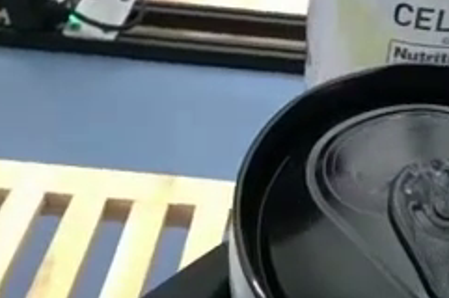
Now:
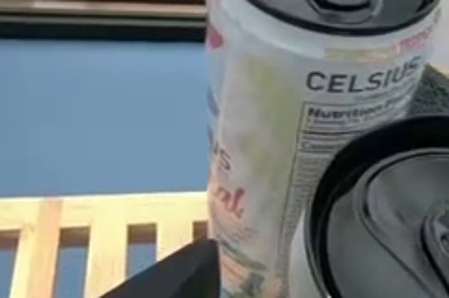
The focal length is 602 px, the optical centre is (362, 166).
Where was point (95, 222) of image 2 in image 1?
[201, 202]
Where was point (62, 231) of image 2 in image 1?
[170, 206]
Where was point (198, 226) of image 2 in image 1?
hidden
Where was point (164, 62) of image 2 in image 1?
[293, 91]
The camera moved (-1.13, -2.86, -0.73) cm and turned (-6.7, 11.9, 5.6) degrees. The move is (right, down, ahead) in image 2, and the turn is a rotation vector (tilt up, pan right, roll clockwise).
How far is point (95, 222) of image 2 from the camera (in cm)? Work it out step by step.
Same point in image 1: (201, 202)
Lens distortion: small
Without the rotation = (201, 202) rotated by (6.7, -11.9, -5.6) degrees = (59, 155)
Shift in y = 155 - 222 = -67 px
Pixels from centre = 155 - 166 = -11 px
Depth = (focal length * move down - pixels from centre * move ahead) / shift = (602 * (-2.86) - (-11) * (-0.73)) / (-67) = (-1721.72 - 8.03) / (-67) = -1729.75 / (-67) = 25.8 cm
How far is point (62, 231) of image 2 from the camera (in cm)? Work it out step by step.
Same point in image 1: (170, 206)
Lens distortion: small
Without the rotation = (170, 206) rotated by (6.7, -11.9, -5.6) degrees = (23, 163)
Shift in y = 163 - 231 = -68 px
Pixels from centre = 163 - 166 = -3 px
Depth = (focal length * move down - pixels from centre * move ahead) / shift = (602 * (-2.86) - (-3) * (-0.73)) / (-68) = (-1721.72 - 2.19) / (-68) = -1723.91 / (-68) = 25.4 cm
